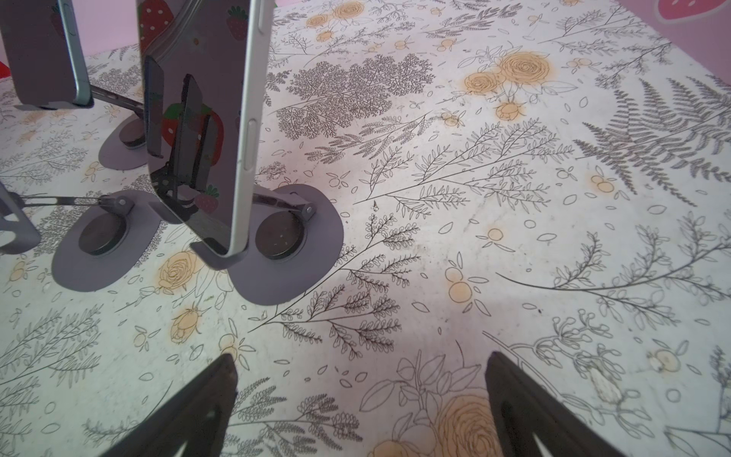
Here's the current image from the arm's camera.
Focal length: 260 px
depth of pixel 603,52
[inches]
8.8 inches
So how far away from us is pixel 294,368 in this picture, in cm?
14.2 centimetres
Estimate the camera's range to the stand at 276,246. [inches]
6.8 inches
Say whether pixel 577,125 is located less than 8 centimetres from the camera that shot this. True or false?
False
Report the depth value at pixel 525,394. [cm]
7.2 centimetres
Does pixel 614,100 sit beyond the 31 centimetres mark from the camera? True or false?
False
